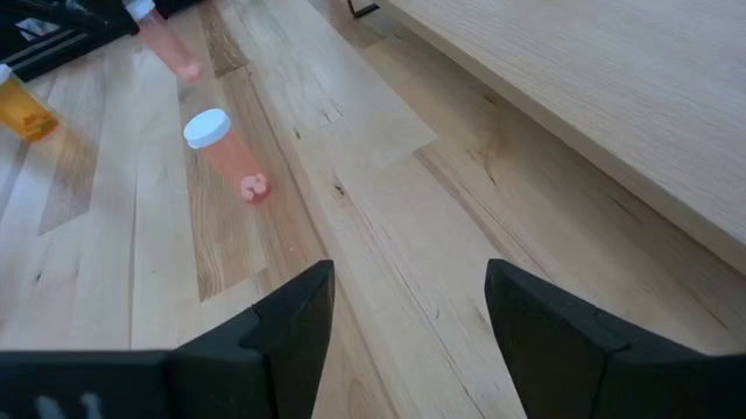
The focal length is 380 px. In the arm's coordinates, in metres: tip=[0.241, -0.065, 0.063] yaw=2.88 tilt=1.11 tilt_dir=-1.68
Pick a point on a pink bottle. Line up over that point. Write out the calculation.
Pink bottle: at (211, 137)
Spot straight below the gripper: (451, 362)
Offset right in the image: about -0.114 m
Offset up in the image: about 0.116 m
Image right, in the arm's axes = (cos(yaw), sin(yaw)) = (cos(2.88), sin(2.88)) = (-0.966, 0.259)
Image up, in the arm's axes = (-sin(yaw), cos(yaw)) = (-0.259, -0.966)
Move = offset right * image right + offset up * image up = -0.114 * (-0.966, 0.259) + 0.116 * (-0.259, -0.966) = (0.080, -0.142) m
Goal = tip + move = (0.241, -0.065) + (0.080, -0.142) = (0.321, -0.207) m
Distance to move = sqrt(0.080^2 + (-0.142)^2) = 0.163 m
Lined up already (within 0.02 m)? 0.163 >= 0.02, so no
